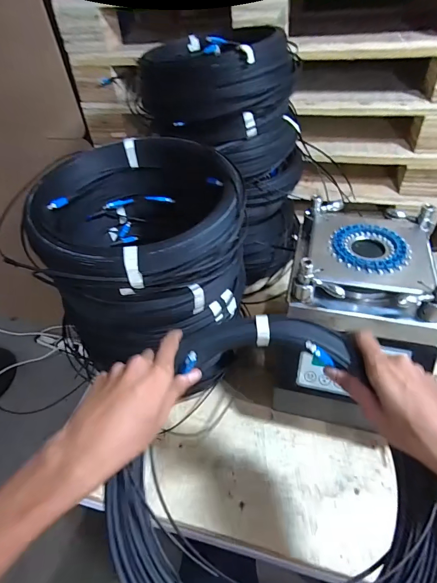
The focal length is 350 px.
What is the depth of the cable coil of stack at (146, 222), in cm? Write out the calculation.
Opposite edges: (23, 214), (244, 213)
Real size ≈ 32.7 cm
Size in the image = sqrt((244 - 23)^2 + (214 - 213)^2) = 221 px
Distance = focal length * real size / size in the image = 350 * 32.7 / 221 = 51.8 cm
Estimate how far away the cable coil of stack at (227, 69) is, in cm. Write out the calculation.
Opposite edges: (139, 90), (297, 59)
Real size ≈ 33.2 cm
Size in the image = sqrt((297 - 139)^2 + (90 - 59)^2) = 161 px
Distance = focal length * real size / size in the image = 350 * 33.2 / 161 = 72.2 cm
